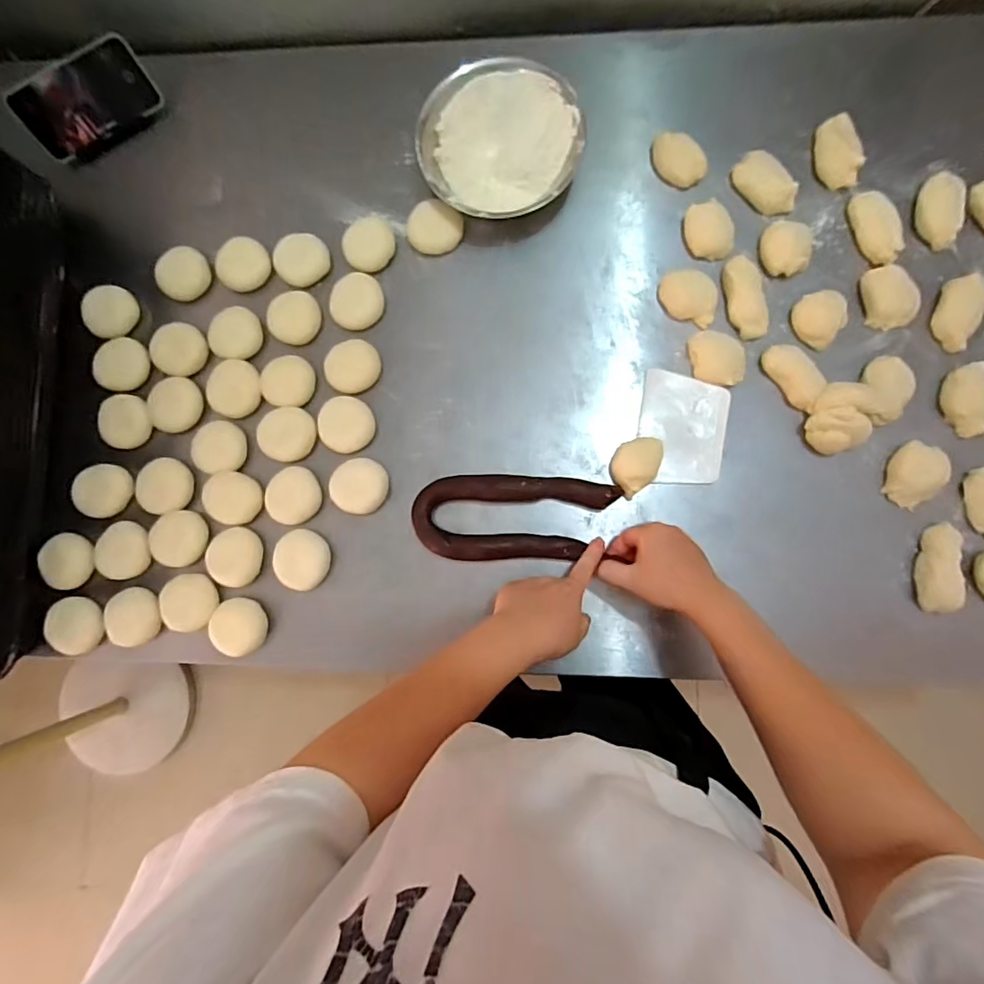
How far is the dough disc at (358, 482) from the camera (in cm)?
59.4
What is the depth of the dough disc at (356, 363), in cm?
60.6
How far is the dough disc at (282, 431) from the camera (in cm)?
60.3
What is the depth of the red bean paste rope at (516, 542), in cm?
57.4
